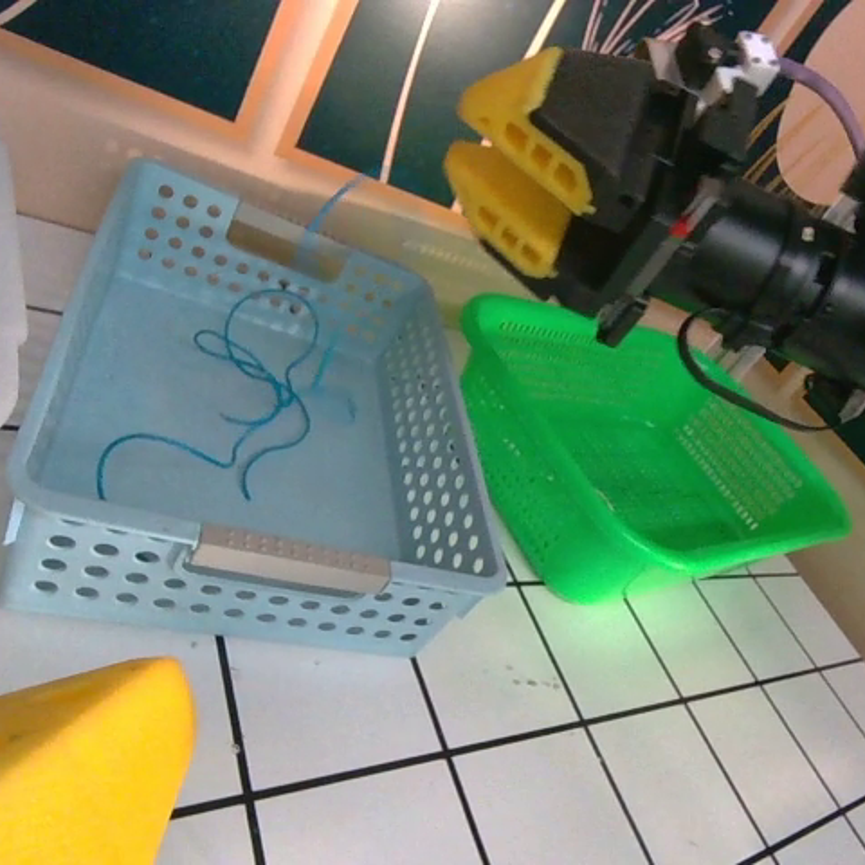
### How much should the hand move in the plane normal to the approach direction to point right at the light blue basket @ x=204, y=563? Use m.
Aligning the claw with the light blue basket @ x=204, y=563 in gripper coordinates takes 0.127 m left and 0.091 m down.

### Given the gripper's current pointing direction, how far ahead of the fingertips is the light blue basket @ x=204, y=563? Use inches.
That'd be 5.9 in.

